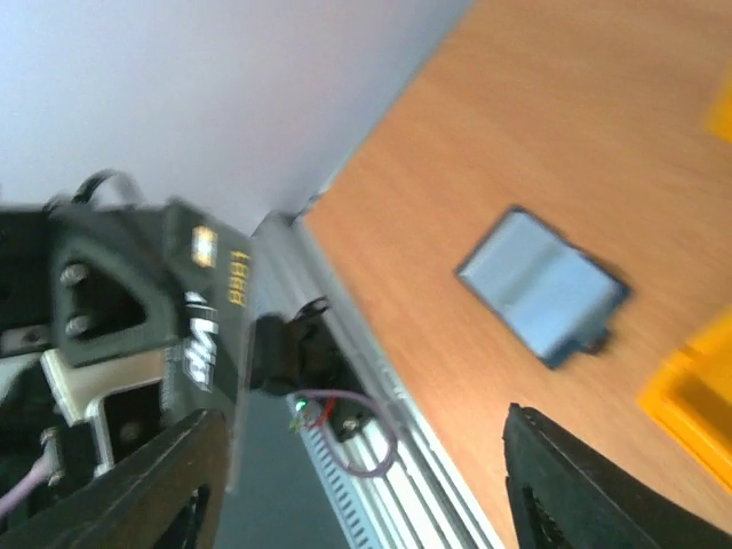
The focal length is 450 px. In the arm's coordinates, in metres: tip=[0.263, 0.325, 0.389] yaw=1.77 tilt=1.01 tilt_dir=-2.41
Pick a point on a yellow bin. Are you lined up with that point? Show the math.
Yellow bin: at (687, 397)
Where the gripper would land, going straight down: (656, 441)
Offset right in the picture ≈ 0.029 m
Offset up in the picture ≈ 0.033 m
Picture right, in the arm's axes = (cos(yaw), sin(yaw)) = (cos(1.77), sin(1.77)) = (-0.198, 0.980)
Picture up, in the arm's axes = (-sin(yaw), cos(yaw)) = (-0.980, -0.198)
Move = offset right × picture right + offset up × picture up = 0.029 × (-0.198, 0.980) + 0.033 × (-0.980, -0.198) = (-0.038, 0.022) m
New position = tip + move = (0.263, 0.325) + (-0.038, 0.022) = (0.225, 0.347) m
Distance to move = √((-0.038)² + 0.022²) = 0.044 m
Lined up (within 0.02 m)? 0.044 ≥ 0.02, so no
